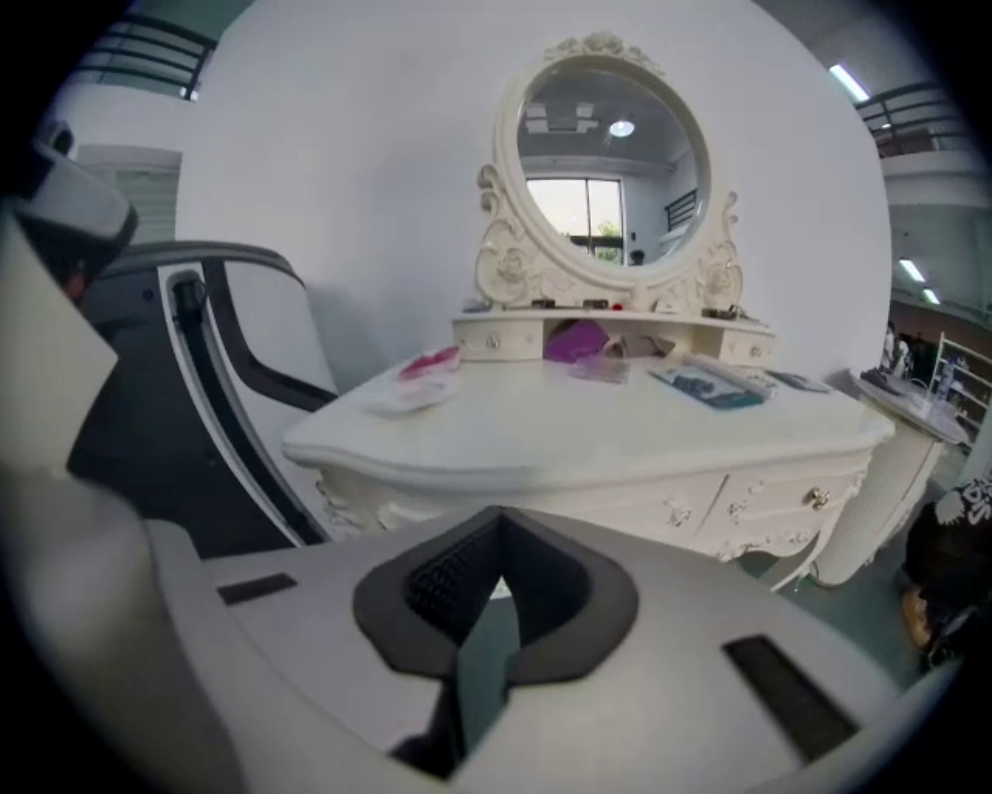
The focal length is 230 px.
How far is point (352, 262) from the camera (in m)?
0.512
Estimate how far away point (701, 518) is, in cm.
18.4
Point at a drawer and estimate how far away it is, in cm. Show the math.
Pixel: (498, 340)
Endpoints: (454, 340), (543, 340)
Apparent size = 543 − 454 = 89 px
True size ≈ 16.3 cm
Depth = focal length × true size / apparent size = 230 × 16.3 / 89 = 42.1 cm
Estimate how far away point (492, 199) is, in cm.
41.6
